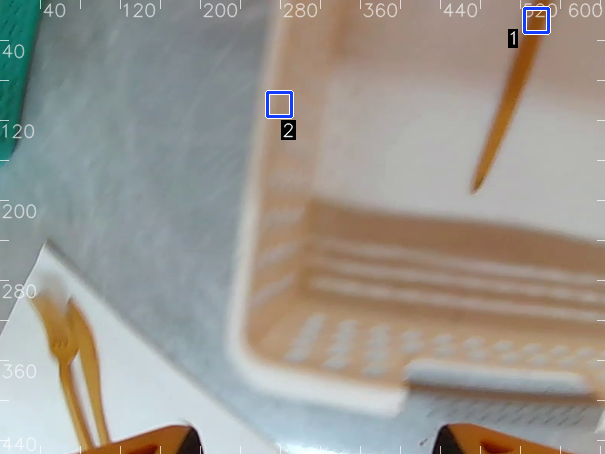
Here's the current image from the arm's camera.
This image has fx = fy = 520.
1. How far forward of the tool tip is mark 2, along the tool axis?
About 11.3 cm.
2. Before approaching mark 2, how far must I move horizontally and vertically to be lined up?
Left: 1.1 cm; up: 2.6 cm.
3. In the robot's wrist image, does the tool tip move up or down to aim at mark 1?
Up.
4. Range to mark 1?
About 23.8 cm.
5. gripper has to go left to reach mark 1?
Nope.
